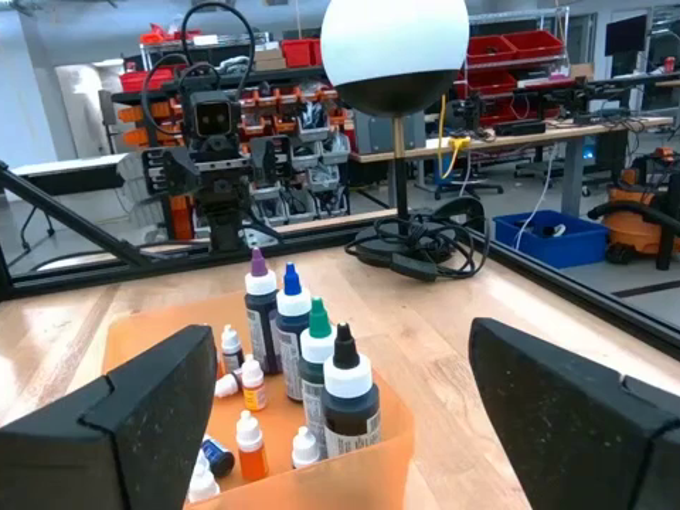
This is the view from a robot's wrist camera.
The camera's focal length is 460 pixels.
Input: depth of pixel [666, 257]
(A) 100 inches
(B) 47 inches
(C) 22 inches
Output: (A) 100 inches
Input: What depth would a depth sensor at the camera report for pixel [547, 437]?
(A) 3 inches
(B) 6 inches
(C) 2 inches
Output: (A) 3 inches
Input: Pixel [522, 306] — depth?
(A) 21 inches
(B) 12 inches
Output: (A) 21 inches
Input: I'd like the distance from the camera to pixel [349, 383].
(A) 32 inches
(B) 5 inches
(C) 9 inches
(D) 17 inches
Output: (C) 9 inches
